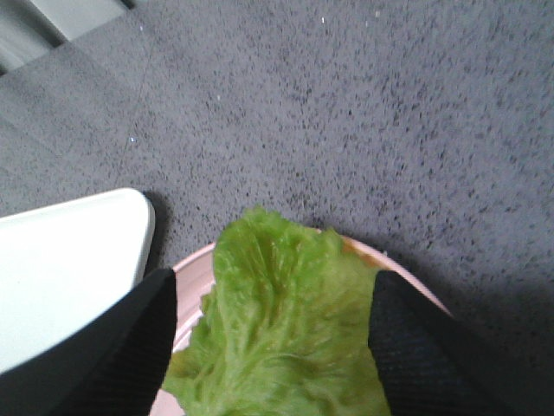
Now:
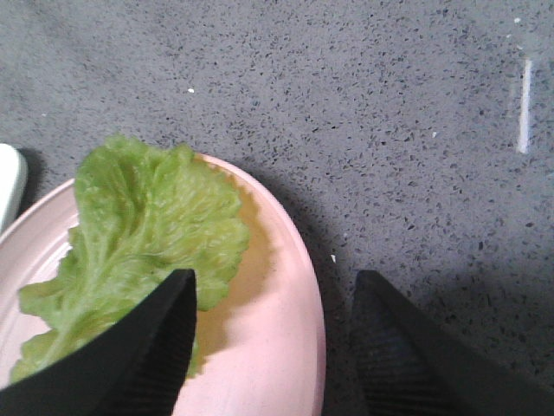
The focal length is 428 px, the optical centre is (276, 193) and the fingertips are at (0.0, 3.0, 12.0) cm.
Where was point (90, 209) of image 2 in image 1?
[230, 290]
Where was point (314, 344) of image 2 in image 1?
out of view
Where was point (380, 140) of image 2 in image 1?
out of view
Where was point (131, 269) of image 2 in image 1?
[278, 377]
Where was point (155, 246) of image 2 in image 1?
[299, 346]
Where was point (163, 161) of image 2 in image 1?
[304, 239]
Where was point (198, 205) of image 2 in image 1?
[349, 304]
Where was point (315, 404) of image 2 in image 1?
out of view
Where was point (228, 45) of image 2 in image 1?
[364, 91]
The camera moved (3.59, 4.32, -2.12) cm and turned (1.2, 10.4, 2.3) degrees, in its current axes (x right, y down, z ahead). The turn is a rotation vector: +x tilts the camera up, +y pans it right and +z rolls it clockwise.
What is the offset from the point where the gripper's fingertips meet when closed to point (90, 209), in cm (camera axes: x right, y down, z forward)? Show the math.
In image 1: (230, 290)
Lens distortion: small
Without the rotation = (230, 290) rotated by (-1.2, -10.4, -2.3) degrees = (153, 307)
Disparity in y = 307 - 209 = 98 px
Pixels from centre = 307 - 193 = 114 px
Depth = (focal length × move down - pixels from centre × move ahead) / disparity = (428 × 4.32 - 114 × (-2.12)) / 98 = (1848.96 - (-241.68)) / 98 = 2090.64 / 98 = 21.3 cm
Right of the camera = (x - centre x) × depth / focal length = (90 - 276) × 21.3 / 428 = -9.3 cm
Down from the camera = (y - centre y) × depth / focal length = (209 - 193) × 21.3 / 428 = 0.8 cm
From the fingertips = (right, down, depth) - fingertips = (-9.3, 0.8, 21.3) - (0.0, 3.0, 12.0) = (-9.3, -2.2, 9.3) cm
Would closing now pinch that exact spot? no
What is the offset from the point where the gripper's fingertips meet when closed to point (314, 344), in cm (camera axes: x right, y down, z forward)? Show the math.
In image 1: out of view, so can't triangulate
Depth ≈ 16.9 cm
Right of the camera = (x - centre x) × depth / focal length = (314 - 276) × 16.9 / 428 = 1.5 cm
Down from the camera = (y - centre y) × depth / focal length = (344 - 193) × 16.9 / 428 = 6.0 cm
From the fingertips = (right, down, depth) - fingertips = (1.5, 6.0, 16.9) - (0.0, 3.0, 12.0) = (1.5, 3.0, 4.9) cm
Would closing now pinch that exact spot? no
